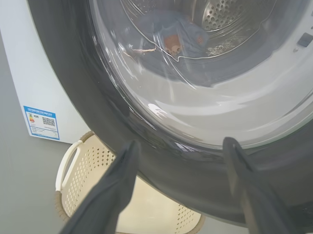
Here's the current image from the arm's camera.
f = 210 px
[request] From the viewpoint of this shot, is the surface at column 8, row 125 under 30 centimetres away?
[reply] No
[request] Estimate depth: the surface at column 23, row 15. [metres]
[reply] 0.318 metres
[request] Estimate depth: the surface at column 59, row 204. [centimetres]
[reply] 35.8 centimetres
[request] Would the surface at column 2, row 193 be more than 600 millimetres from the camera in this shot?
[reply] No
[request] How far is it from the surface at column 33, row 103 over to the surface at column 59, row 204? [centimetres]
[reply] 21.4 centimetres
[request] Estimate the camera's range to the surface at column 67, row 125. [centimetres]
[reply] 49.6 centimetres
